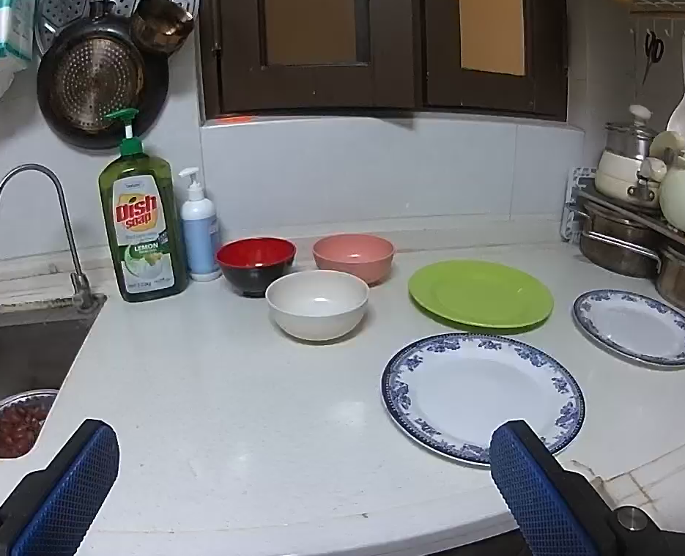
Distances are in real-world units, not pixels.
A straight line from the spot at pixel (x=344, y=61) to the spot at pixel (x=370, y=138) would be 14.1 cm long.
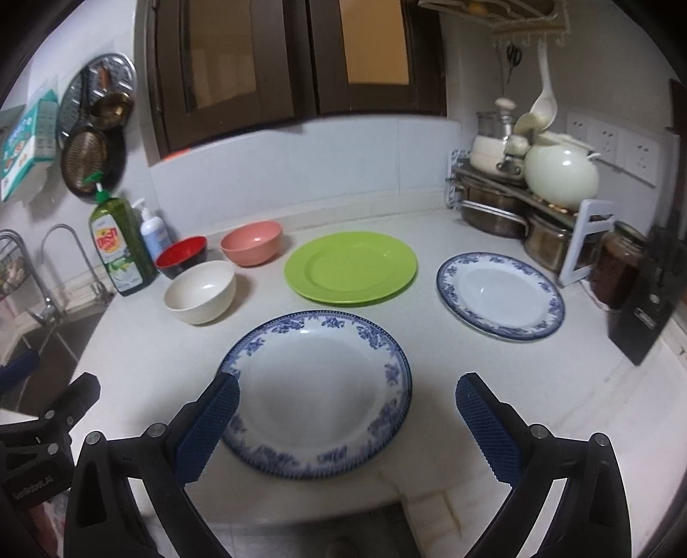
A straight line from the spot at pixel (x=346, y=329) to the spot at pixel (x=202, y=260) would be 30.9 cm long.
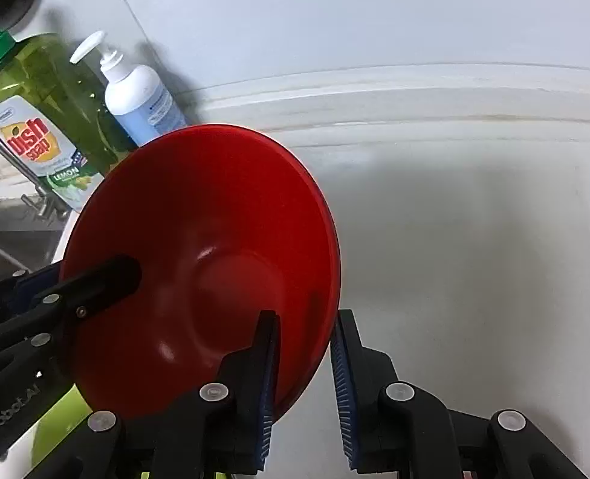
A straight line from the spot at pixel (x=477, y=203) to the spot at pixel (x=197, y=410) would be 27.8 cm long.
